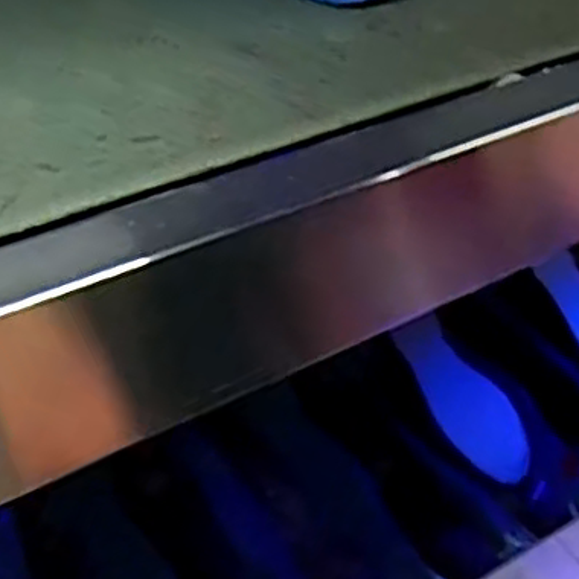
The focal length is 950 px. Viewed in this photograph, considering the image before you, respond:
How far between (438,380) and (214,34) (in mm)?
421

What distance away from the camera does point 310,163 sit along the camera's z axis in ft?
1.444

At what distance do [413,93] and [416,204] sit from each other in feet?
0.995

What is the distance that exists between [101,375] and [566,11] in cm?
41.2

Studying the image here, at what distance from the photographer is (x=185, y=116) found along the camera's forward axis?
0.480 meters

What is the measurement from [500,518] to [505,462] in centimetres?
7.1

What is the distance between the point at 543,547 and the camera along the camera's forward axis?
740 mm

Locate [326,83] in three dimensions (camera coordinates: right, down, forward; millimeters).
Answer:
(20, -111, 505)

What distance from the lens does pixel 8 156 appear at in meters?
0.455

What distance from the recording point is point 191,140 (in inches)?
18.23

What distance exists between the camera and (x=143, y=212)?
0.416 meters

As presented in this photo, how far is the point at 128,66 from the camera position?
528 mm

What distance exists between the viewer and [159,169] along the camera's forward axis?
0.445 meters

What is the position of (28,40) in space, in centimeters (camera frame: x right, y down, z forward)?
(-15.6, -15.0, 57.5)

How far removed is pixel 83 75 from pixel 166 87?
0.171ft

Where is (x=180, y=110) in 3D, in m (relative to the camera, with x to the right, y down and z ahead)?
(-0.055, -0.091, 0.484)

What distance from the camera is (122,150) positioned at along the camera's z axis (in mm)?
457
